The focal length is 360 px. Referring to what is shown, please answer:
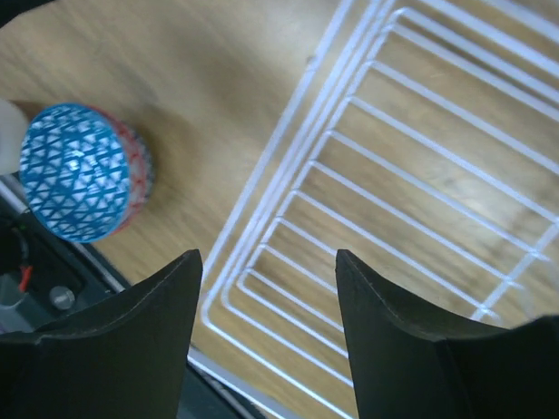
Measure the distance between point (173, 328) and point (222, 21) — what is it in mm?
291

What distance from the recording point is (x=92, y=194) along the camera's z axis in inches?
13.81

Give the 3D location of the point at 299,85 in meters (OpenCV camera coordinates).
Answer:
(0.017, -0.109, 0.315)

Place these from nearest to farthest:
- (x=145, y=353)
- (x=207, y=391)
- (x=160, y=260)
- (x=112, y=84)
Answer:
(x=145, y=353), (x=112, y=84), (x=160, y=260), (x=207, y=391)

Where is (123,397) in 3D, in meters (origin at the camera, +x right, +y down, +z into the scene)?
(-0.034, 0.041, 0.077)

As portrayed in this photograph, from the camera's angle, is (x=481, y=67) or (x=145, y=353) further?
(x=481, y=67)

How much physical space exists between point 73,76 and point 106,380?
0.381 metres

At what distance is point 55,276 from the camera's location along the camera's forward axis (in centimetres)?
41.9

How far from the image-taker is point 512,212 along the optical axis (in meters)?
0.299

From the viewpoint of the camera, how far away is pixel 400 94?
0.979 ft

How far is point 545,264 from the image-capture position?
0.992ft

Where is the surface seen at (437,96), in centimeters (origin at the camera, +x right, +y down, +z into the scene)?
(13.1, -9.3, 29.2)

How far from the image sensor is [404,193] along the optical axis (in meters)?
0.316

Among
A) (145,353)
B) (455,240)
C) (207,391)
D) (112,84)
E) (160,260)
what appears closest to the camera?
(145,353)

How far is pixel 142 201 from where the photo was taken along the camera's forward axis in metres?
0.321

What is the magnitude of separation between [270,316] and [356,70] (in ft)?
0.828

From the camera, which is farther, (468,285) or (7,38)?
(7,38)

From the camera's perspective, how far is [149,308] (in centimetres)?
9.1

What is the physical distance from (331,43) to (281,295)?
0.241m

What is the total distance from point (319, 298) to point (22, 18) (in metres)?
0.413

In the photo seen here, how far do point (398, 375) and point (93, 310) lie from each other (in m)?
0.072

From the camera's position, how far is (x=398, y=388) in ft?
0.231

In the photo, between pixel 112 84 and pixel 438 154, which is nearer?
pixel 438 154
